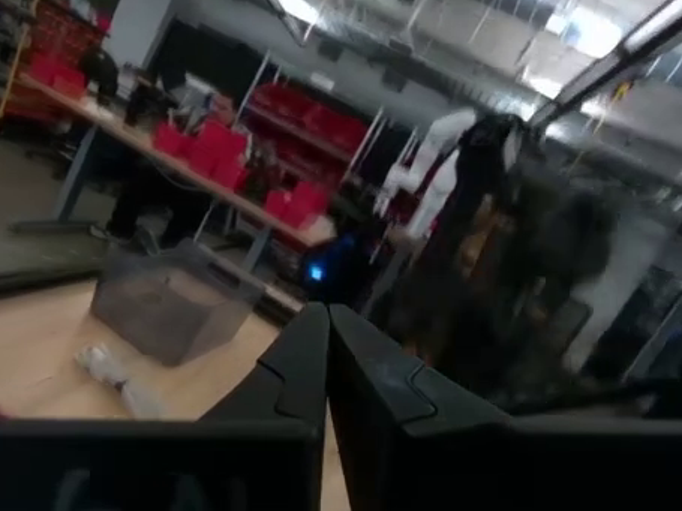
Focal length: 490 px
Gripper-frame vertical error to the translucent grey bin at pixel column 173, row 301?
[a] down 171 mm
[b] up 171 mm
a
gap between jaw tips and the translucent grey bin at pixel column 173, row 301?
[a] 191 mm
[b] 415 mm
b
